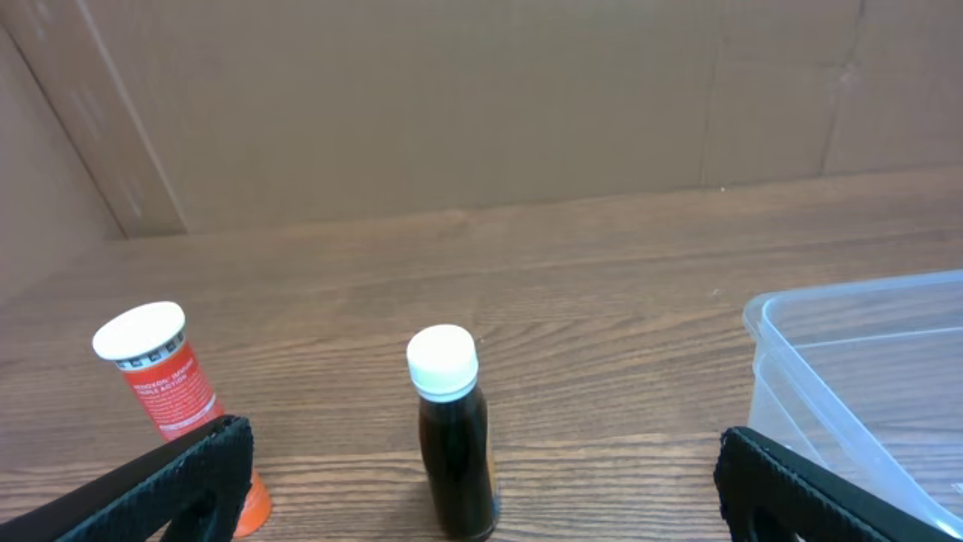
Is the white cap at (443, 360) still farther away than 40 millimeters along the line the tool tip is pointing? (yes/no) Yes.
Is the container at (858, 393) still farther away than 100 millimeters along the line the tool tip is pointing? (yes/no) Yes.
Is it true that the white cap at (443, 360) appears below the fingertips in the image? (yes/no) No.
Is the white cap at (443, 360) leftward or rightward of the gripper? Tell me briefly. Left.
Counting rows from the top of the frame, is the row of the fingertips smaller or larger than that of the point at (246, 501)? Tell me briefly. The row number is smaller for the fingertips.
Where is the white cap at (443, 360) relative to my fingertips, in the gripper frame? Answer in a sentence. Shift 16 millimeters left, 50 millimeters down and 96 millimeters forward.
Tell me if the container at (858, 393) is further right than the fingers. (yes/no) Yes.
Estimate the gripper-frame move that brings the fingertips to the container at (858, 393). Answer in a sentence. The fingertips will meet the container at (858, 393) after a gripper-frame move of 213 millimeters right, 111 millimeters down and 146 millimeters forward.
